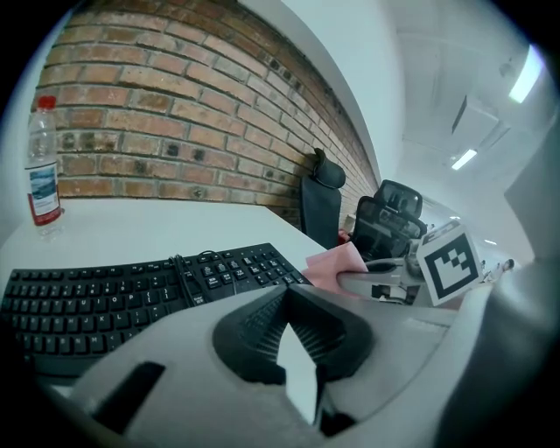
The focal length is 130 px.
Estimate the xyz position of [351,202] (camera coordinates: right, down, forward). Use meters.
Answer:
(0.842, -0.244, 1.529)

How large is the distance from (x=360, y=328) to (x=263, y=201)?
59.1cm

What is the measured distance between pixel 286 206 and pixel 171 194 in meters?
0.54

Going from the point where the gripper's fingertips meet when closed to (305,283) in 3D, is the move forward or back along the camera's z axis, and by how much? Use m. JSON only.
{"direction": "forward", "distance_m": 0.091}

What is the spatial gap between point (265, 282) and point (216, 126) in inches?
17.57

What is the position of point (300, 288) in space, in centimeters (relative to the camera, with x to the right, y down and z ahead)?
(1.4, 5.4, 10.0)

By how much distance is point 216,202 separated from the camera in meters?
0.45

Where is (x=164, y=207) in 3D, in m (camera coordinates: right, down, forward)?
(-0.321, -0.038, 0.282)

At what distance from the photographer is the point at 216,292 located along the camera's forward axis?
0.13 meters

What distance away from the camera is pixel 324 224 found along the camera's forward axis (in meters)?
0.68

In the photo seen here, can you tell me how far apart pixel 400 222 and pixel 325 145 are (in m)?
0.69

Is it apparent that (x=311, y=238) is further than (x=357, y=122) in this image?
No

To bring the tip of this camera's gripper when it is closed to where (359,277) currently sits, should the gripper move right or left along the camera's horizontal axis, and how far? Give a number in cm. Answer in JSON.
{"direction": "right", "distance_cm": 10.0}

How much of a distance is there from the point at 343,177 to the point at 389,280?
2.486 ft

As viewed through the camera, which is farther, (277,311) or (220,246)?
(220,246)

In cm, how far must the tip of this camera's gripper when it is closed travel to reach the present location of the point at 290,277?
9.8

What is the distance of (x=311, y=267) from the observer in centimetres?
22.8

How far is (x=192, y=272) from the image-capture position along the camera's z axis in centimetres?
13.8

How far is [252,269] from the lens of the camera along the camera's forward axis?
18.6 centimetres

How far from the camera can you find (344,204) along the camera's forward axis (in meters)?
1.38

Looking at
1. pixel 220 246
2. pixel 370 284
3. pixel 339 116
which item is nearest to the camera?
pixel 370 284

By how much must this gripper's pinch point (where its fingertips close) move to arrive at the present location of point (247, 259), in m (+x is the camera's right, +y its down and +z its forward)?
(-0.065, 0.006, 0.090)

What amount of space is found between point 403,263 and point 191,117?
0.57m

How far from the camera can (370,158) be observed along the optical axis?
121.2cm

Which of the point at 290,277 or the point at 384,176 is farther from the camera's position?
the point at 384,176

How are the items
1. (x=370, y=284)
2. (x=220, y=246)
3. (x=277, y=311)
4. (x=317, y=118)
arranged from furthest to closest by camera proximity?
(x=317, y=118)
(x=220, y=246)
(x=370, y=284)
(x=277, y=311)

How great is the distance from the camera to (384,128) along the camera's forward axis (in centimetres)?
83.8
